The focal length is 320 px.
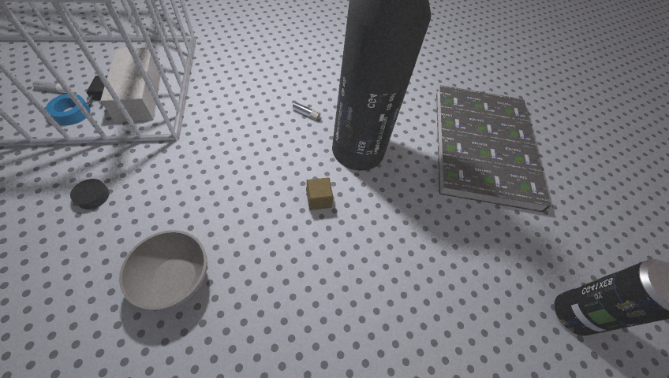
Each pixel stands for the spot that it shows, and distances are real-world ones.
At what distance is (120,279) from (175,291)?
60mm

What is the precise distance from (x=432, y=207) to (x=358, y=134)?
16.1 cm

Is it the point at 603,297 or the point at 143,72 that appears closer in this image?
the point at 603,297

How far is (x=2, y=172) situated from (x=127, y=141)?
165mm

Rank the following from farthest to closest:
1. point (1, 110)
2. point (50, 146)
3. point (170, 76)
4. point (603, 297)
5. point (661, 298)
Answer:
point (170, 76) > point (50, 146) > point (1, 110) > point (603, 297) > point (661, 298)

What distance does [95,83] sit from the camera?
53.5 centimetres

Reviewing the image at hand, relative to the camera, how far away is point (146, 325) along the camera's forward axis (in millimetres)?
366

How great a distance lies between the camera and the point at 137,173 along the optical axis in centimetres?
47.3

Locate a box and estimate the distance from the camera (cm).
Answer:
(131, 86), 50.4 cm

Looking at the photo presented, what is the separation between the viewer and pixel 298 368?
13.98 inches

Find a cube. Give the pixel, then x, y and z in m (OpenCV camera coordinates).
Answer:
(319,194), at (-0.021, 0.007, 0.441)

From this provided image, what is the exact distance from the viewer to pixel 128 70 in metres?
0.523

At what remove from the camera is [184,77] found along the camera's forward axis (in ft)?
1.889

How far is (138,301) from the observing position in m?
0.353

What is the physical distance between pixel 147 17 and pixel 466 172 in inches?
28.32

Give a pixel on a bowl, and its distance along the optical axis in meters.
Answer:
(163, 270), 0.397 meters

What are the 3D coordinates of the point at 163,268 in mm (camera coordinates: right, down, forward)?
(-213, 100, 398)

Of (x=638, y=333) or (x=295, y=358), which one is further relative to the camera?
(x=638, y=333)

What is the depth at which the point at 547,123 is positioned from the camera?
606 mm

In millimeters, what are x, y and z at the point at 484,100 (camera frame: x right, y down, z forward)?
(280, -166, 596)
